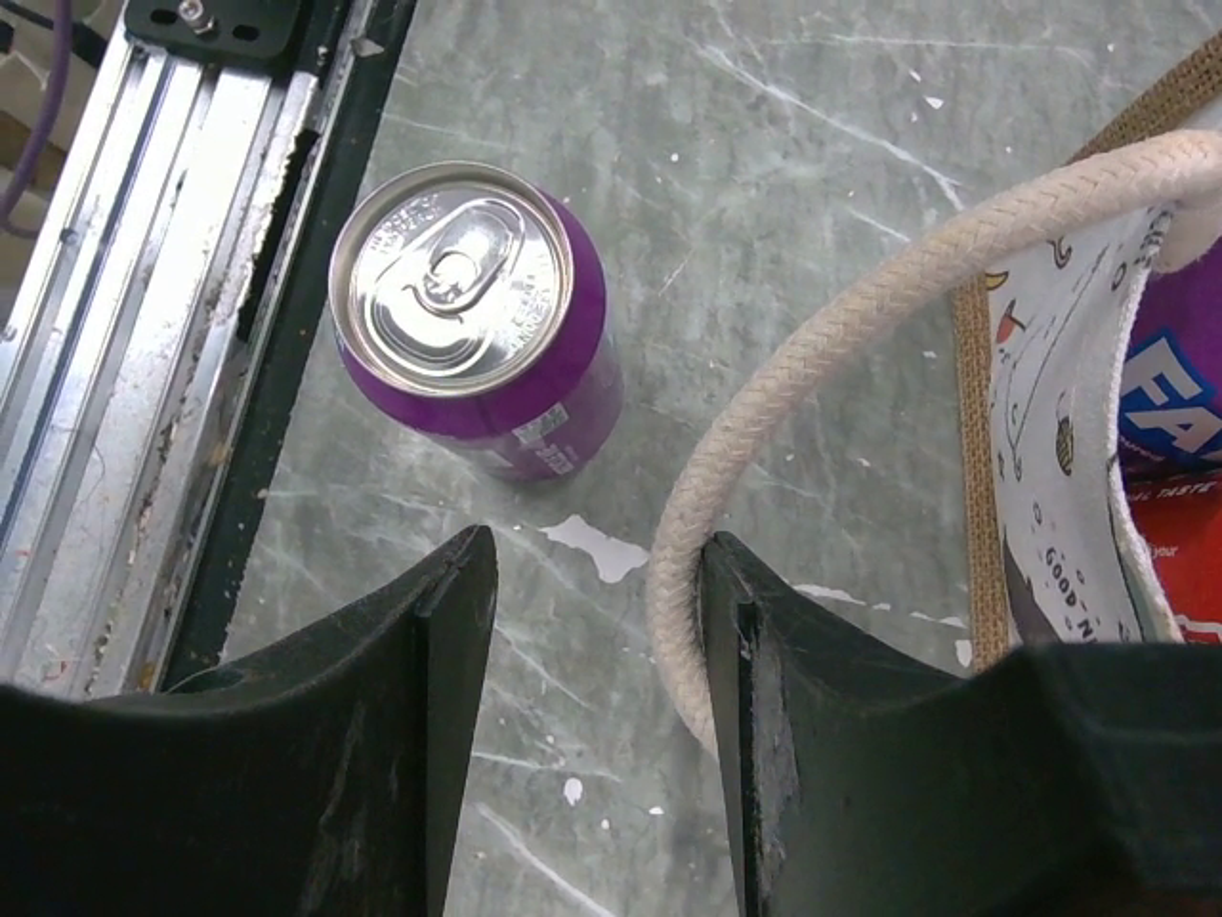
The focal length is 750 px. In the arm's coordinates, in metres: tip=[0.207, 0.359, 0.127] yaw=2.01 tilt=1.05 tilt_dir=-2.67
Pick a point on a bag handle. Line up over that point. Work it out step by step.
Bag handle: pixel (764, 383)
Going straight down, the gripper lands at: (631, 554)
Gap right in the image ≈ 0.028 m
Gap up in the image ≈ 0.026 m
Image right, in the arm's axes = (cos(yaw), sin(yaw)) = (cos(2.01), sin(2.01)) = (-0.425, 0.905)
Image up, in the arm's axes = (-sin(yaw), cos(yaw)) = (-0.905, -0.425)
Move = gap right × image right + gap up × image up = 0.028 × (-0.425, 0.905) + 0.026 × (-0.905, -0.425) = (-0.035, 0.014) m
New position = tip + move = (0.207, 0.359) + (-0.035, 0.014) = (0.172, 0.373) m
Distance to move = √((-0.035)² + 0.014²) = 0.038 m
Lined up before moving (within 0.02 m)? 0.038 ≥ 0.02, so no
